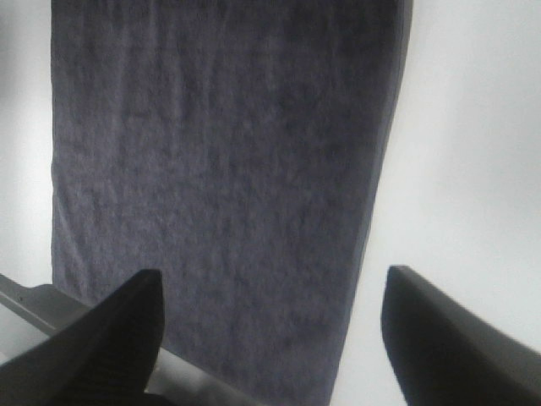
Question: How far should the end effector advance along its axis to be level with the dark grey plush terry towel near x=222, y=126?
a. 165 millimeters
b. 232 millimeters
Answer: b. 232 millimeters

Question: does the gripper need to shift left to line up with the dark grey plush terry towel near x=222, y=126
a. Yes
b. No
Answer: a. Yes

